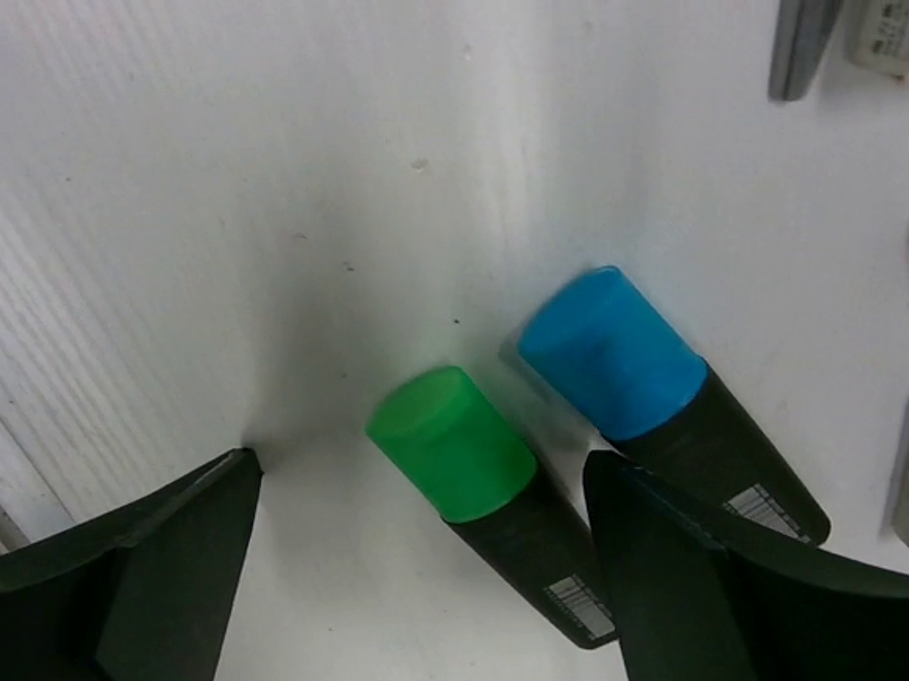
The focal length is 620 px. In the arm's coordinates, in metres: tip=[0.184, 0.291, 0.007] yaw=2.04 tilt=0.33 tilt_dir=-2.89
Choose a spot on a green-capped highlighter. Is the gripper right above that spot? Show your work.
Green-capped highlighter: pixel (439, 428)
Where the gripper would land: (417, 461)
Error right in the picture ≈ 0.004 m
Error up in the picture ≈ 0.018 m
Picture right, in the arm's axes = (cos(yaw), sin(yaw)) = (cos(2.04), sin(2.04)) = (-0.452, 0.892)
Picture up, in the arm's axes = (-sin(yaw), cos(yaw)) = (-0.892, -0.452)
Move = error right × picture right + error up × picture up = 0.004 × (-0.452, 0.892) + 0.018 × (-0.892, -0.452) = (-0.018, -0.005) m
New position = tip + move = (0.184, 0.291) + (-0.018, -0.005) = (0.166, 0.286) m
Length of the move = √((-0.018)² + (-0.005)²) = 0.019 m
Lined up (within 0.02 m)? 0.019 < 0.02, so yes
